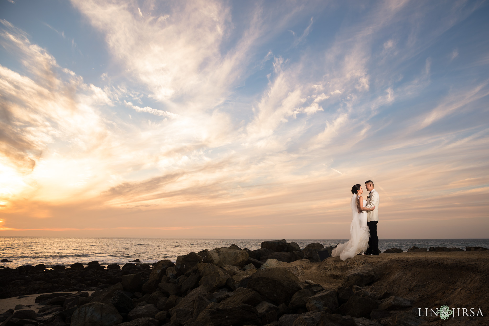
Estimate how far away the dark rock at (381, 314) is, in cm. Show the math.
Endpoints: (370, 318), (390, 313)
Actual span: about 37.6 cm
Span in the image = sqrt((390 - 370)^2 + (318 - 313)^2) = 21 px
Focal length: about 270 px
Distance from the camera = focal length * actual span / span in the image = 270 * 37.6 / 21 = 483.4 cm
